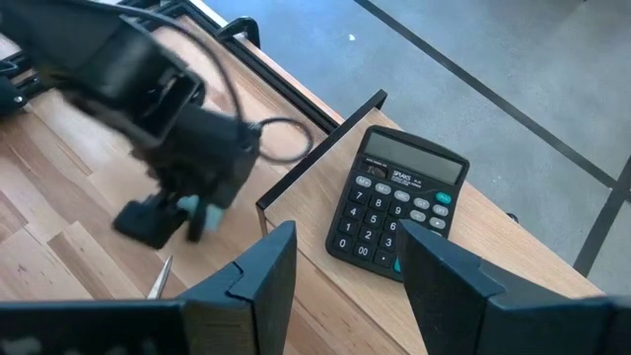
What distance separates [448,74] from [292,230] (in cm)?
213.9

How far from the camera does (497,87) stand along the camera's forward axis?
1979 millimetres

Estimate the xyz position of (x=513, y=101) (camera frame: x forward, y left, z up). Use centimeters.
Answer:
(195.1, -117.8, 47.7)

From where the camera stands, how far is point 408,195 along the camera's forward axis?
33.9 cm

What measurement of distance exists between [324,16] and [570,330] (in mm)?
2246

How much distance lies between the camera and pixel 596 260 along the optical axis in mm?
1589

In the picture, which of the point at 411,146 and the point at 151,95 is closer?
the point at 151,95

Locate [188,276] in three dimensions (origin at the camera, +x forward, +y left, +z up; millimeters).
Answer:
(440, 184, -135)

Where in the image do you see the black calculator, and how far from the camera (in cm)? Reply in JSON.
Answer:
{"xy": [400, 206], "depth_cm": 33.5}

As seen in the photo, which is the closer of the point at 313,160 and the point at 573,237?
the point at 313,160

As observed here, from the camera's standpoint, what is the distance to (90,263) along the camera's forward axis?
42.9 centimetres

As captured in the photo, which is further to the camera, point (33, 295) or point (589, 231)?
point (589, 231)

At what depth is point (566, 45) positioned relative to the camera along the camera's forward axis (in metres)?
2.24

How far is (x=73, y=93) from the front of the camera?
235 mm

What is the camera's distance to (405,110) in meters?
1.81

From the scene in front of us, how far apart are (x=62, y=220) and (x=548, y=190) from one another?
204.3cm

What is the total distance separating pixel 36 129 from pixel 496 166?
6.151ft

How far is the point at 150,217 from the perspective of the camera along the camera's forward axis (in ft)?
1.17
